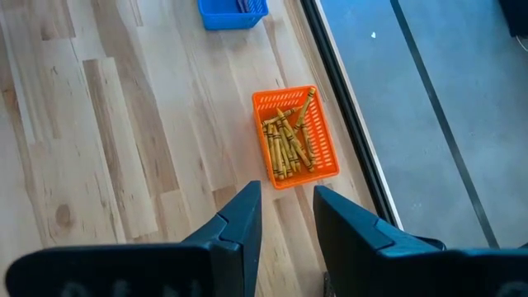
Tell me which way, left or right, the TCP should go for the blue basket at (223, 16).
Left.
Tell me which way, left or right, the TCP should go for the yellow crayon at (312, 89).
Right.
Determine whether the gripper is lined up with the orange basket at (289, 98) to a tolerance of 2 inches.
Yes.
From the camera's perspective on the wrist, up or down to point at the blue basket at (223, 16)?
Up.
Let me know the depth of the orange basket at (289, 98). Roughly is fine.
Roughly 18 inches.
What forward distance along the gripper's pointing direction separates the fingertips from the yellow crayon at (312, 89)? Roughly is fine.
Roughly 14 inches.
